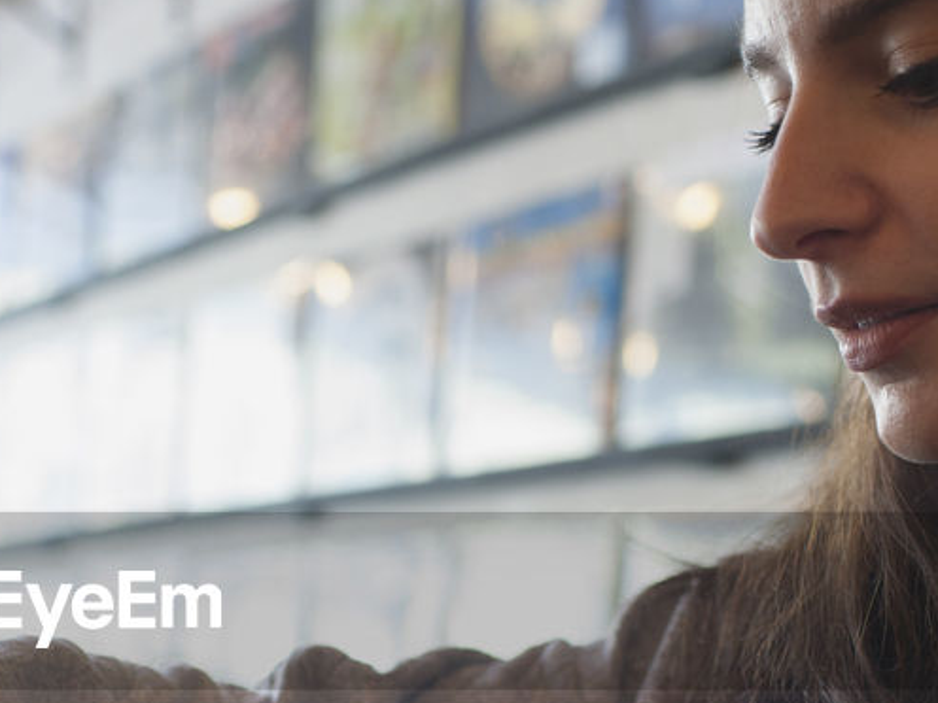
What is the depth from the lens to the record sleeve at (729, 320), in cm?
229.1
